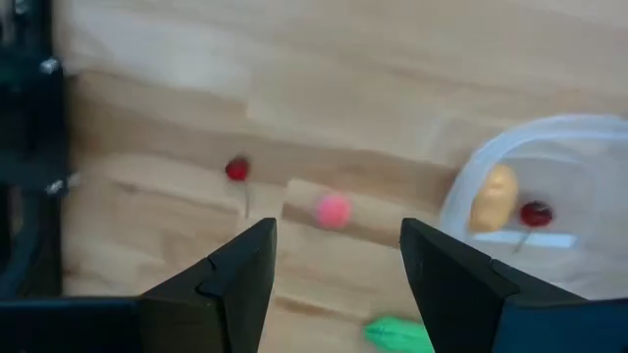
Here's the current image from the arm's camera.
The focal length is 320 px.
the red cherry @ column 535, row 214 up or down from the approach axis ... down
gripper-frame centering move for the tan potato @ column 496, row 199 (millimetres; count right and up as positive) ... [124, -39]
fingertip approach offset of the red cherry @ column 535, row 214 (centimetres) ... 14.3
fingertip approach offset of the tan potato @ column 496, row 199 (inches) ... 4.8
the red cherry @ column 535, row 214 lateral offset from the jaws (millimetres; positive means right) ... 173
